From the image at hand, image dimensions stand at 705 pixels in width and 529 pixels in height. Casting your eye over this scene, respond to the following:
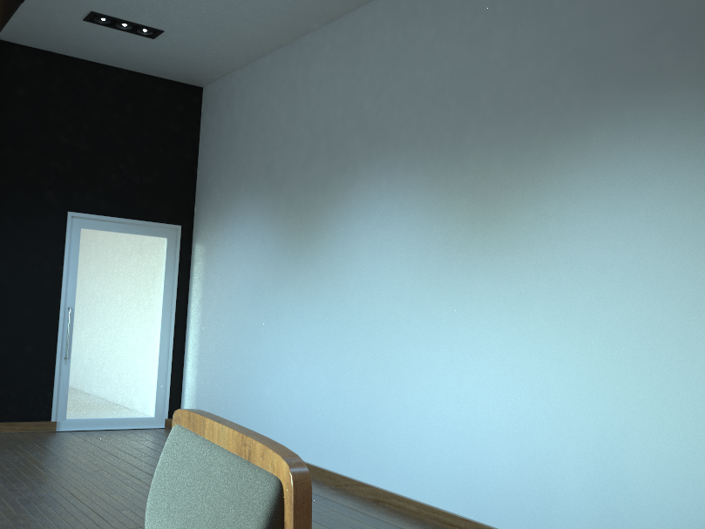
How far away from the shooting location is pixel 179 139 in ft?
27.2

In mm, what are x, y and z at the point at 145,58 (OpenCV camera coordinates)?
(-2054, -2035, 7618)

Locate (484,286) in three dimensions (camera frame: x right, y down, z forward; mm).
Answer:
(807, 133, 4731)

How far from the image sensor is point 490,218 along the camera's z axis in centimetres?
475

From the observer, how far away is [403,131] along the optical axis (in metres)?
5.52

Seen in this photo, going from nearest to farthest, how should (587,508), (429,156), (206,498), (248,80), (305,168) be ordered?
(206,498), (587,508), (429,156), (305,168), (248,80)

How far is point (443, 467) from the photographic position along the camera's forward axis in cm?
488

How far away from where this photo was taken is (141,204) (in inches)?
316

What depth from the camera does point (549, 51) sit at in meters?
4.49

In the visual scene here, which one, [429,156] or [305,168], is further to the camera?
[305,168]

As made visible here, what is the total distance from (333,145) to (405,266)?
141 cm

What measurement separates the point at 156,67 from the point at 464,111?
13.4ft

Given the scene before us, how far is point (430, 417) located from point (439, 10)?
2747 mm

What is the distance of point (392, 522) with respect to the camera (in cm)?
484

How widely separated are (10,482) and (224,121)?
13.7 feet

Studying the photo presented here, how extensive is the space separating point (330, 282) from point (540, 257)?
6.93 feet

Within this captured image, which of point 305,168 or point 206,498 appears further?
point 305,168

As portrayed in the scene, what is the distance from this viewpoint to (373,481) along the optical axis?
5.44 meters

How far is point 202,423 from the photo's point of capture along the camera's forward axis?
905 mm

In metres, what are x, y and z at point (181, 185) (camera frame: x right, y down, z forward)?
(-1.84, -0.86, 8.30)

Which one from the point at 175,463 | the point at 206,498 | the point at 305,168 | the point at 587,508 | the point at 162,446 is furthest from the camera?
the point at 162,446

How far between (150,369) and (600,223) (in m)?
5.41

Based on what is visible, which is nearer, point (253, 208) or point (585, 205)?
point (585, 205)
